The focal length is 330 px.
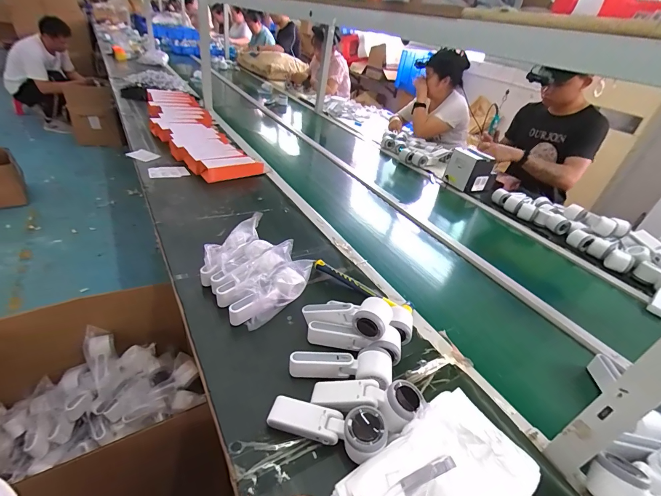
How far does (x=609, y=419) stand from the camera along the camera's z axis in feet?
1.338

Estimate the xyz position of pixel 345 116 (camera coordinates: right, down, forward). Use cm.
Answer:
(9.1, -80.5, 200.0)

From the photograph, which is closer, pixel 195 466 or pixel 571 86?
pixel 195 466

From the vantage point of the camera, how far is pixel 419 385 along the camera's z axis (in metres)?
0.560

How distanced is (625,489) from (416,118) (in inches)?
73.03

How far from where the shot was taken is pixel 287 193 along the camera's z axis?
3.682ft

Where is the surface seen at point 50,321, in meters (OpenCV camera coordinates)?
(-0.658, 0.174, 0.772)

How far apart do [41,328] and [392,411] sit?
0.821 m

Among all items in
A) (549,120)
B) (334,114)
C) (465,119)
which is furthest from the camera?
(334,114)

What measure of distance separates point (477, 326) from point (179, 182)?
37.42 inches

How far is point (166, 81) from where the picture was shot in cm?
204.0

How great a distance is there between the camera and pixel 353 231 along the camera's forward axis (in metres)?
1.070

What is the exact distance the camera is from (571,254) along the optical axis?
1090mm

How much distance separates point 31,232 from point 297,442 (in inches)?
86.34

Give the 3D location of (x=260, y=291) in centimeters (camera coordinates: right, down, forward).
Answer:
(-13.0, 8.0, 61.0)

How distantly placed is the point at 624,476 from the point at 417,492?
1.116 feet

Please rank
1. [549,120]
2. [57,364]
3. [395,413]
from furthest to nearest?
[549,120] > [57,364] > [395,413]

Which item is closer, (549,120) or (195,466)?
(195,466)

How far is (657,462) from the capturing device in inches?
18.42

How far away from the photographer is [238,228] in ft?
2.458

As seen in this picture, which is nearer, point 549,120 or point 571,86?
point 571,86

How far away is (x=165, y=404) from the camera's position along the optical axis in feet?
2.603

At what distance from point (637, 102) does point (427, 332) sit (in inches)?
88.03
